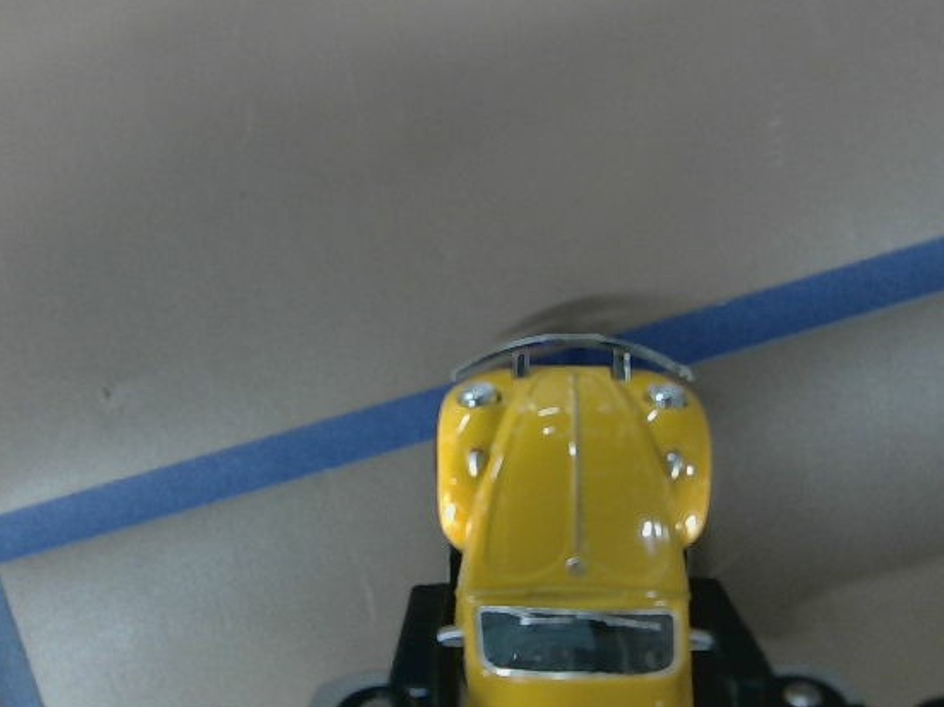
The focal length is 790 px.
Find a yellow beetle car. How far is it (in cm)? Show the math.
Location: (574, 466)
Edge pixels: (453, 545), (687, 545)
Span in pixels = 687 − 453 = 234 px
Physical span ≈ 4.0 cm
Distance from the camera = focal length × physical span ÷ span in pixels = 790 × 4.0 ÷ 234 = 13.5 cm
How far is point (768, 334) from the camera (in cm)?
15.9
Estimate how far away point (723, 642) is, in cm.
13.1
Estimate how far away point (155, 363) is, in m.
0.168
